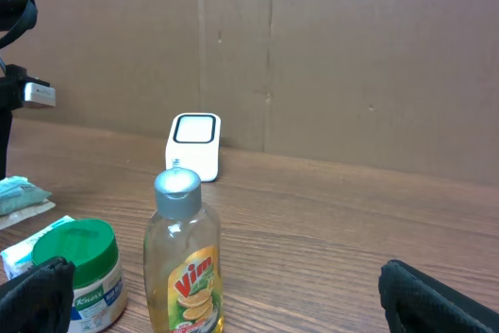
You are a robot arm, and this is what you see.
Suppose the scanner is slid to the right in the camera's view while the gripper stays still. Relative to the gripper, is the scanner moving toward it or away from it?
Answer: toward it
Considering only the scanner and the bottle at pixel [185, 258], is the scanner in the foreground or the background?
Answer: the background
Turn the image upside down: which of the bottle at pixel [185, 258] or the scanner would now appear lower?
Answer: the scanner
Would the scanner need a longer hook than the bottle at pixel [185, 258] to pull it in to the camera?
Answer: yes
